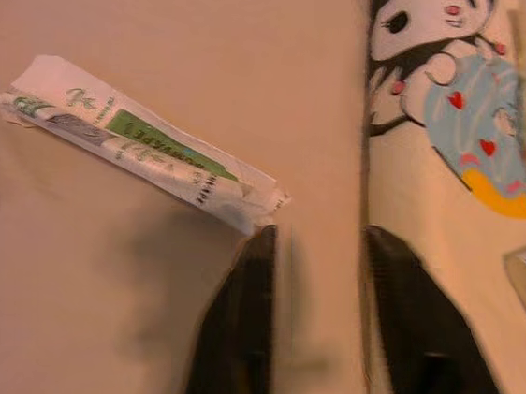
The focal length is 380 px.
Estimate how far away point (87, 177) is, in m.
0.197
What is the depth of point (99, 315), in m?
0.177
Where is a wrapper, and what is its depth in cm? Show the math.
Position in the image: (142, 146)
Edge pixels: (15, 79), (279, 207)
Span in pixels = sqrt((279 - 15)^2 + (207 - 79)^2) = 293 px
Actual span ≈ 15.6 cm
Depth = focal length * actual span / span in pixels = 380 * 15.6 / 293 = 20.2 cm
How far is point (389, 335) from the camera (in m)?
0.080
